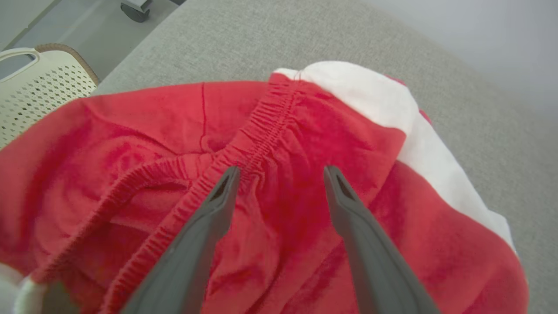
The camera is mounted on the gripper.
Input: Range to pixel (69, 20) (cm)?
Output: 55.9
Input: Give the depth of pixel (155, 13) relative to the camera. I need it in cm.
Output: 60.9
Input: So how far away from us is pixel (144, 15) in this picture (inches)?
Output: 23.4
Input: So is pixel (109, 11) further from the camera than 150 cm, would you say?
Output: no
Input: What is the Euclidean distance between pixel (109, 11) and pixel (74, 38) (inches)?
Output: 5.0
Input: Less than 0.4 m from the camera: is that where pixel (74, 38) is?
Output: no
